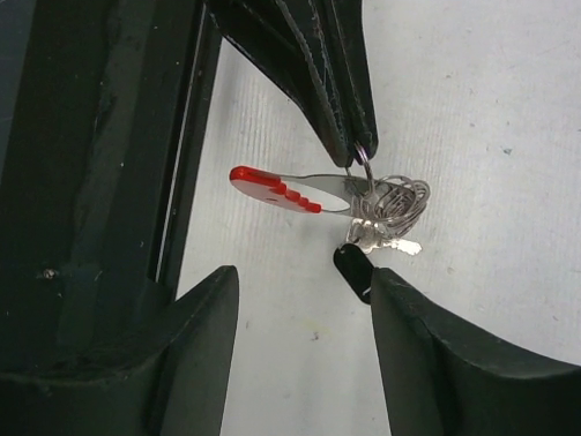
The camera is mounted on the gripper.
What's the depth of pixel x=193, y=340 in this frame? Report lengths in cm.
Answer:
About 9.3 centimetres.
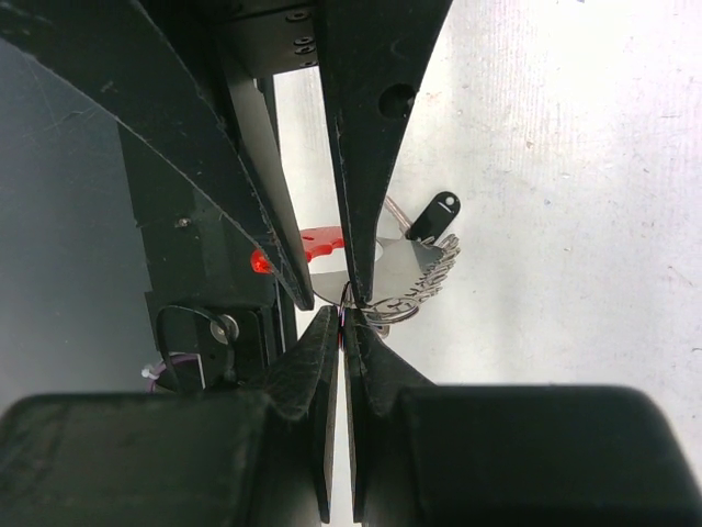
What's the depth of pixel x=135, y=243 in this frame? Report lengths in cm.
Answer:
About 42.4 centimetres.
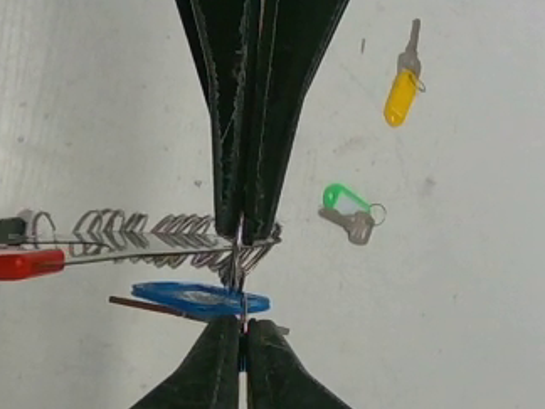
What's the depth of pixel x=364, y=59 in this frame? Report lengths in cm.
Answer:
About 52.2 centimetres.
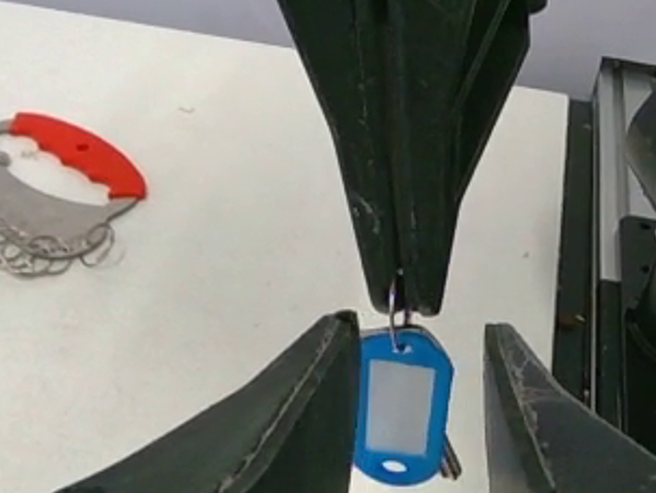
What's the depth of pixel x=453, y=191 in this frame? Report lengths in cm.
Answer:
About 16.9 centimetres.
